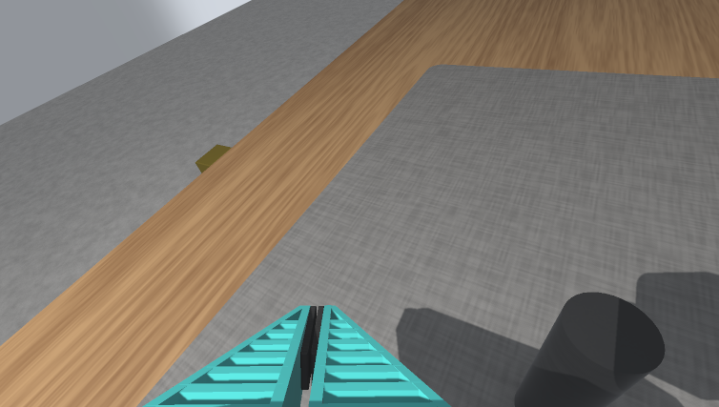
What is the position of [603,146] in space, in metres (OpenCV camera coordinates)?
(0.202, -0.048, 0.283)

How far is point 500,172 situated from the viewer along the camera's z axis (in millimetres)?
279

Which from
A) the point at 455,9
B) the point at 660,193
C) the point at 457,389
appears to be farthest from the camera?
the point at 455,9

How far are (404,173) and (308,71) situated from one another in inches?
104.25

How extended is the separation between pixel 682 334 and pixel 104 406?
0.319 metres

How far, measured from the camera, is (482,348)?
0.183 meters

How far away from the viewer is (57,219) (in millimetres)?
1748

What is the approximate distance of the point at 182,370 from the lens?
197mm

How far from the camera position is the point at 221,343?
0.674 ft

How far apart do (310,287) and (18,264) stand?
6.943ft

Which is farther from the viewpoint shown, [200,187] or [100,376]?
[200,187]

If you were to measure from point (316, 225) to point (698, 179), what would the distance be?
278mm

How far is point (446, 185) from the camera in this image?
27.7 centimetres

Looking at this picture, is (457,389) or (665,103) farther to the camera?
(665,103)

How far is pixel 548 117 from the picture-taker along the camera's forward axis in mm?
322

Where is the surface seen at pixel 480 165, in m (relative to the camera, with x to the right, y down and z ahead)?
(0.104, -0.033, 0.288)

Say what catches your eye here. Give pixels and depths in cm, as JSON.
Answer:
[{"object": "cylinder", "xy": [587, 361], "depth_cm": 9.8}]

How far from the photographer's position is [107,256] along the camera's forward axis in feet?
0.907
